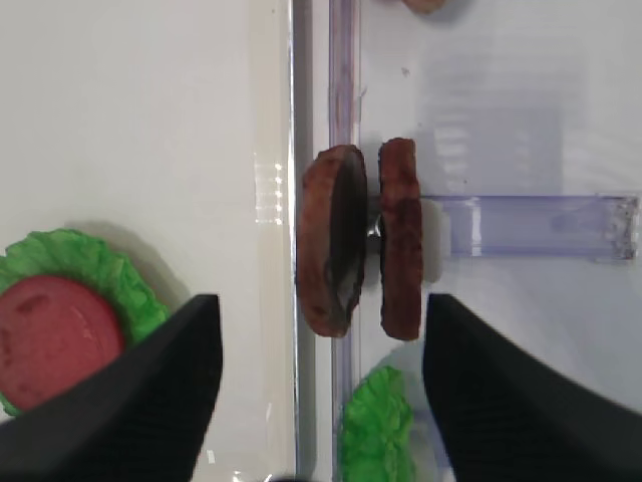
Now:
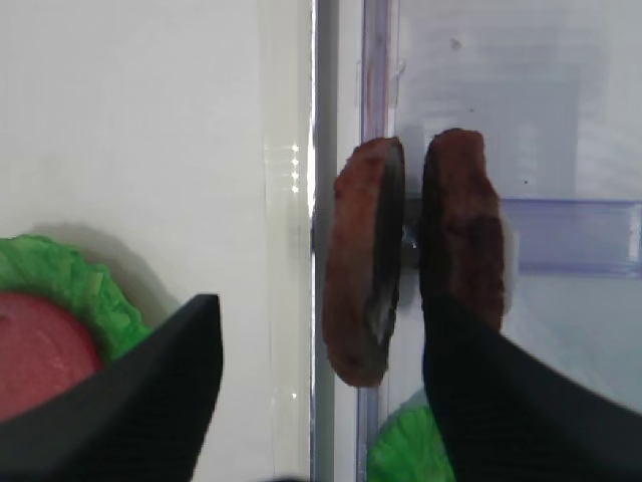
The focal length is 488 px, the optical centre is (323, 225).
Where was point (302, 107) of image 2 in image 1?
[284, 123]
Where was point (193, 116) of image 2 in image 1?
[195, 132]
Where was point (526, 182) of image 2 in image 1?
[465, 180]
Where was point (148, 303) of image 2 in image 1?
[160, 287]
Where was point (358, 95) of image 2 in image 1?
[329, 113]
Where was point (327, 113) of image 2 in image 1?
[304, 128]
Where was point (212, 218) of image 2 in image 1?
[212, 214]
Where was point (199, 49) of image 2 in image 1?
[200, 78]
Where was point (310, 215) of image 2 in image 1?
[290, 209]
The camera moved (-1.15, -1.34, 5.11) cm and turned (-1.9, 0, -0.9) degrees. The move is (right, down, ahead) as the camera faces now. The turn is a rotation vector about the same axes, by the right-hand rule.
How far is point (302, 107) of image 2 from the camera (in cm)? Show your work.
In image 1: (284, 123)
Lens distortion: small
Without the rotation = (284, 123) rotated by (1.9, 0, 0.9) degrees = (285, 105)
Shift in x = 285 - 302 = -17 px
Pixels from centre = 285 - 323 = -38 px
Depth = (focal length * move right - pixels from centre * move ahead) / shift = (488 * (-1.15) - (-38) * 5.11) / (-17) = (-561.2 - (-194.18)) / (-17) = -367.02 / (-17) = 21.6 cm
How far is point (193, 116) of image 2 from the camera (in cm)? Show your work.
In image 1: (195, 132)
Lens distortion: small
Without the rotation = (195, 132) rotated by (1.9, 0, 0.9) degrees = (196, 113)
Shift in x = 196 - 193 = 3 px, too small to triangulate
Estimated depth ≈ 22.9 cm
